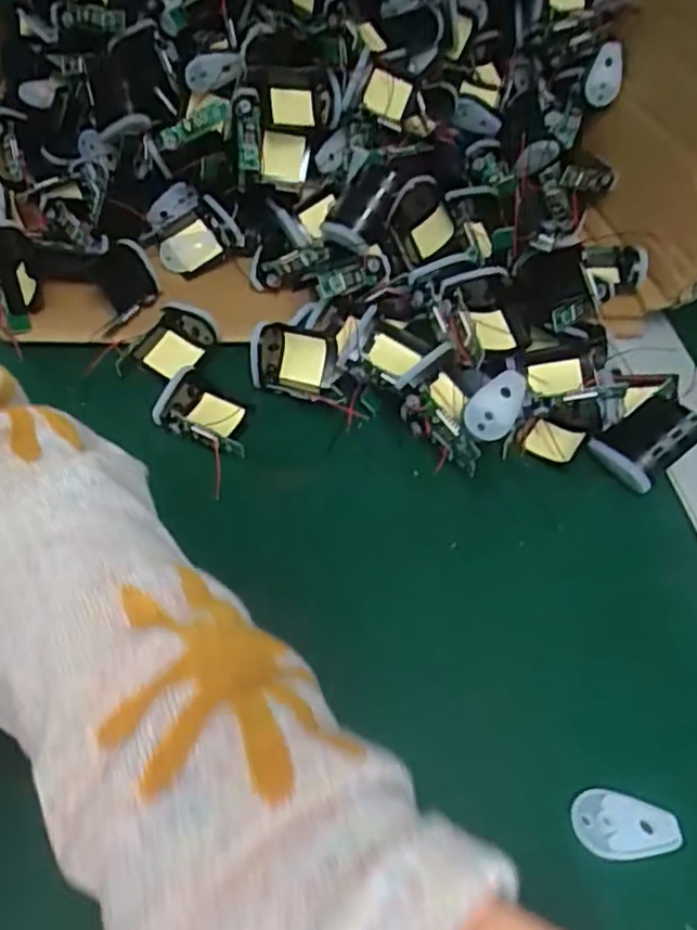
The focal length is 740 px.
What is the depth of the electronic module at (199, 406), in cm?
38.2
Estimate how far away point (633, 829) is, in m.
0.256
